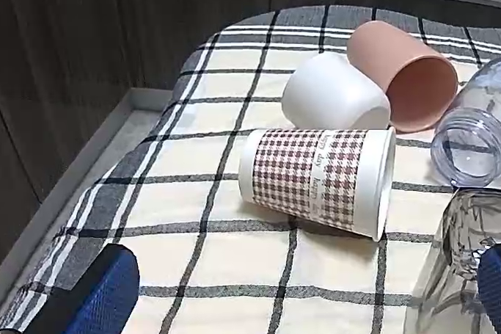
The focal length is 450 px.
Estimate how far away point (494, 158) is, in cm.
30.0
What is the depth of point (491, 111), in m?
0.310
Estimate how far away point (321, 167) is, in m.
0.268
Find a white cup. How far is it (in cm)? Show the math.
Position in the image: (327, 95)
Edges: (284, 91), (382, 91)
Apparent span = 382 - 284 = 98 px
Real span ≈ 7.5 cm
Distance = focal length * real span / apparent span = 450 * 7.5 / 98 = 34.4 cm
